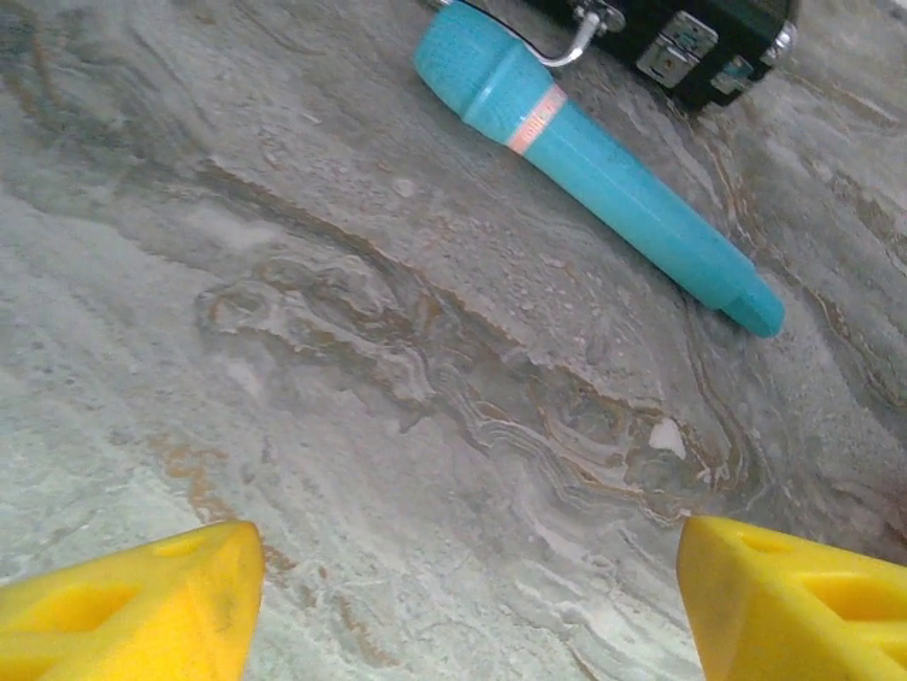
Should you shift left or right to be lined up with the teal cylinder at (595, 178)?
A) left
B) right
B
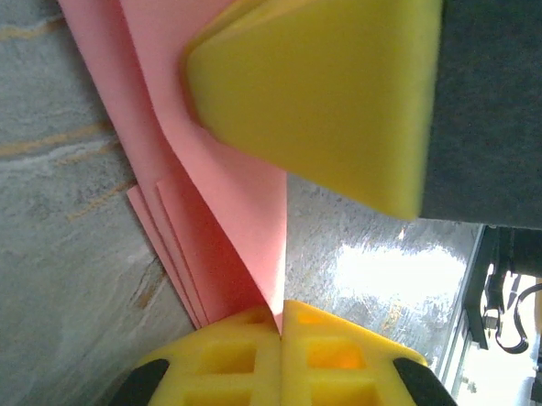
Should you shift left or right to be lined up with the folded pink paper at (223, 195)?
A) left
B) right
A
